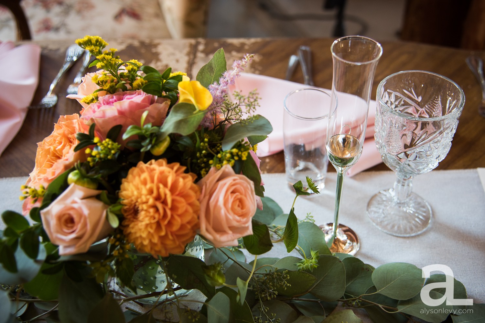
Is the goblet foot located at (x=399, y=214) or the champagne flute the nearer one? Answer: the champagne flute
What is the range offset of the pink cloth napkin located at (x=275, y=116) behind pixel (x=97, y=270)? Answer: 12.2 in
Out of the pink astilbe sprig and the drinking glass tumbler, which one is the farther away? Answer: the drinking glass tumbler
How much distance lies between the goblet foot located at (x=399, y=214) and the pink cloth napkin located at (x=275, y=116), point to point? Answer: 8.1 in
Is the hobnail glass vase farther from the camera than pixel (x=18, y=242)? Reply YES or NO. Answer: YES
Which is closer: pixel (x=358, y=68), pixel (x=162, y=237)? Answer: pixel (x=162, y=237)
Distance of pixel (x=97, y=270) relative to the drinking glass tumbler located at (x=306, y=135)? Answer: 12.6 in
